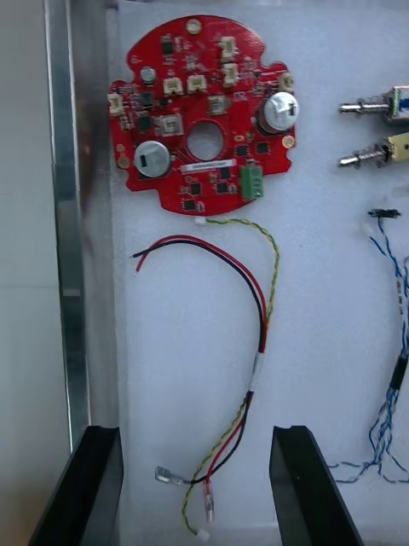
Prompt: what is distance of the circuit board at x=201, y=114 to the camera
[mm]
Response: 162

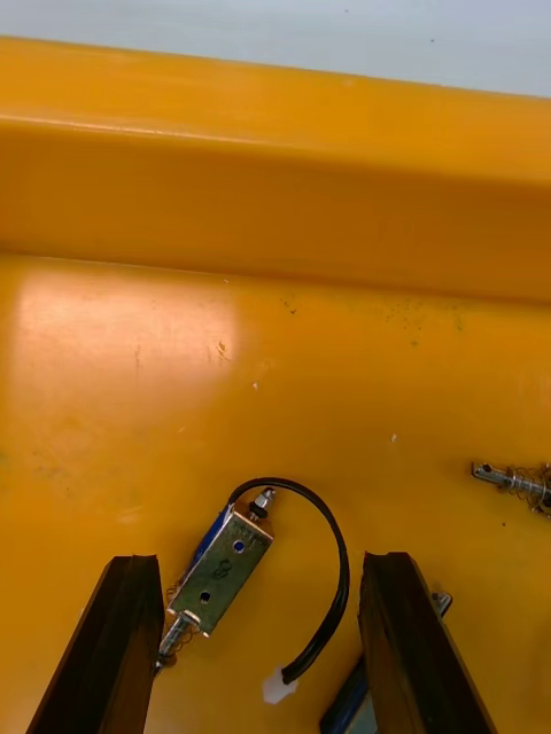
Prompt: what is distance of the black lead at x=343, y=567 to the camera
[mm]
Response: 130

